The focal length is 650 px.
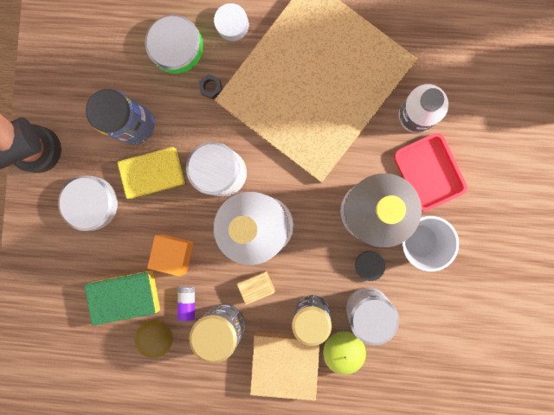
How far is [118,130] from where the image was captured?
893 mm

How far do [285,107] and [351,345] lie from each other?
368 mm

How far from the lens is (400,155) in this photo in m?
0.990

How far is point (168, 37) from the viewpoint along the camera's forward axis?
3.224ft

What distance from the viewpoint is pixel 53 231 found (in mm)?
1026

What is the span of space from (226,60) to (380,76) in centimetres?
24.1

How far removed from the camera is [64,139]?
1027mm

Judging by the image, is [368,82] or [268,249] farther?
[368,82]

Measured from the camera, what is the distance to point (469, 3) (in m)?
0.990

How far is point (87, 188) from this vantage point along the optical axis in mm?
988

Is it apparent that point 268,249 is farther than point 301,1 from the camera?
No

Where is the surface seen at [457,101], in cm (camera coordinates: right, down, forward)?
(27.6, -16.2, 98.9)

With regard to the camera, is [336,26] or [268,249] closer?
[268,249]

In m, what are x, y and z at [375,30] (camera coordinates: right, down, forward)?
(0.148, -0.267, 0.974)

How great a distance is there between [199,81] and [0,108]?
3.902 feet

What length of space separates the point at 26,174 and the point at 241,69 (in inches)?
15.07

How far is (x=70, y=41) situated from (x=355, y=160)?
0.489m

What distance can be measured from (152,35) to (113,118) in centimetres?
18.0

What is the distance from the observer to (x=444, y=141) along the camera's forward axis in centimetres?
97.0

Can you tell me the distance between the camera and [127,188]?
3.254 feet

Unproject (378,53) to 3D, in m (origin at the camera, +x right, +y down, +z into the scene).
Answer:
(0.153, -0.233, 0.973)
